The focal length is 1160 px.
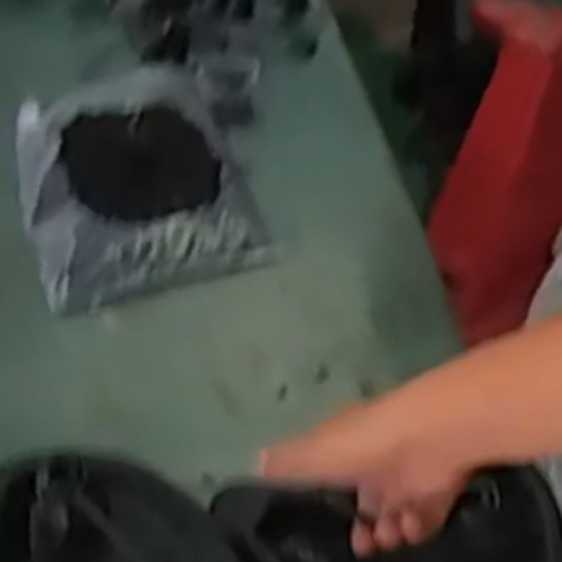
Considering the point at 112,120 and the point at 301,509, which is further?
the point at 112,120

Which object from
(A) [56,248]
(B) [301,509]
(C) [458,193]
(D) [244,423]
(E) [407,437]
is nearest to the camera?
(E) [407,437]

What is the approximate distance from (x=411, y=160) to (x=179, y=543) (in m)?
1.400

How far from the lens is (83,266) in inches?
42.16

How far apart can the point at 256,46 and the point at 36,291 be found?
40.0 centimetres

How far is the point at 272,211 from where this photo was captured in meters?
1.111

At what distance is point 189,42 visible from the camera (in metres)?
1.306

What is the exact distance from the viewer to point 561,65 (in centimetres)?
188.6

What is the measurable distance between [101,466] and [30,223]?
1.156 feet

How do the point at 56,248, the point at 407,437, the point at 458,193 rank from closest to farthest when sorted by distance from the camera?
the point at 407,437 < the point at 56,248 < the point at 458,193

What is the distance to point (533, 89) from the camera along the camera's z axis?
6.121 feet

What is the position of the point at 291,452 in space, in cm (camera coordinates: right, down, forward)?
(0.6, 10.4, 70.1)

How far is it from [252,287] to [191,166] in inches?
6.58

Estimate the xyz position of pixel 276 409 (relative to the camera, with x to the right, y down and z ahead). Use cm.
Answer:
(-0.4, 10.7, 95.9)

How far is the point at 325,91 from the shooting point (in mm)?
1264

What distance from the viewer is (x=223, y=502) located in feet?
2.777

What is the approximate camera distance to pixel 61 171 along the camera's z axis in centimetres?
113.2

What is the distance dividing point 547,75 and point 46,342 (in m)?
1.118

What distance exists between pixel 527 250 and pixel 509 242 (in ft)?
0.101

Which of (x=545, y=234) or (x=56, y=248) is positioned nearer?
(x=56, y=248)

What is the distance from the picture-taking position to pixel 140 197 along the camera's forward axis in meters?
1.105

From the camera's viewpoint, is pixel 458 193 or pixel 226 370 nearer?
pixel 226 370

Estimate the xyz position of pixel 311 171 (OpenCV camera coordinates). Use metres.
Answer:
(0.030, -0.109, 1.158)
